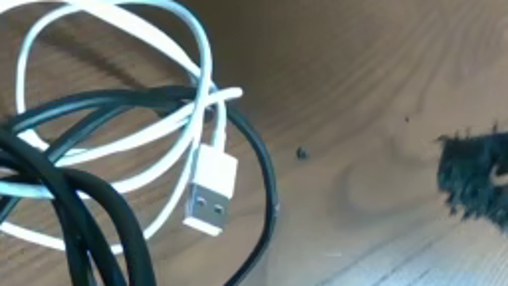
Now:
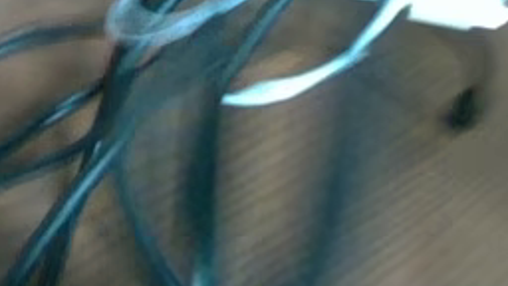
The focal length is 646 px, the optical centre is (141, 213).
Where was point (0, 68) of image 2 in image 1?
out of view
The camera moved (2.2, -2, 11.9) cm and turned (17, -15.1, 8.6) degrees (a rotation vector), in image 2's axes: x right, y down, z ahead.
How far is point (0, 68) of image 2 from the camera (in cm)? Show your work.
In image 1: out of view, so can't triangulate
Depth: about 20.1 cm
